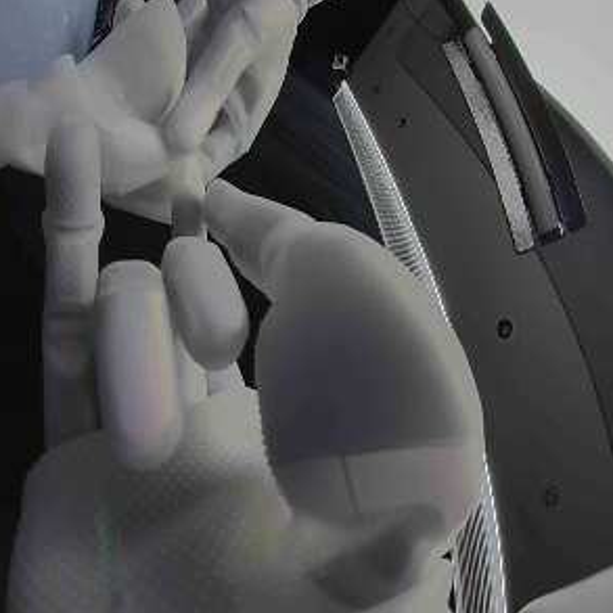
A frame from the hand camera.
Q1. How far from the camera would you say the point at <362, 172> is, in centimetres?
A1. Approx. 191.6 cm.

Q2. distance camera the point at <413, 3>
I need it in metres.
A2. Approx. 1.808 m.

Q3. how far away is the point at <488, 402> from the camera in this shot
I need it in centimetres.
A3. Approx. 110.1 cm.

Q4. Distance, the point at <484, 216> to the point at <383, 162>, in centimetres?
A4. Approx. 78.1 cm.

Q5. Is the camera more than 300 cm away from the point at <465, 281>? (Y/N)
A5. N.

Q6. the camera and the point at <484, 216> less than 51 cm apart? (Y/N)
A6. N.

